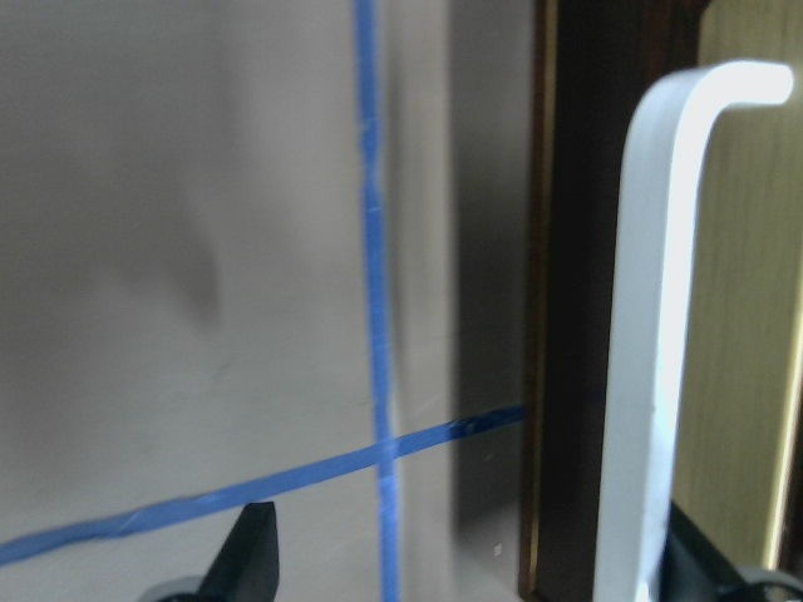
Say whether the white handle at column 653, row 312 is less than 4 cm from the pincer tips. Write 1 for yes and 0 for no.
0

